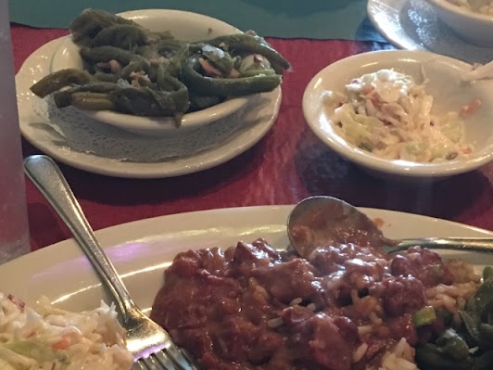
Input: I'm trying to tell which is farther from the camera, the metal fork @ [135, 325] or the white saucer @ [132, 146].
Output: The white saucer.
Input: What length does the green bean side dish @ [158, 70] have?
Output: Around 149mm.
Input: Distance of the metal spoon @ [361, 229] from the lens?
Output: Around 628mm.
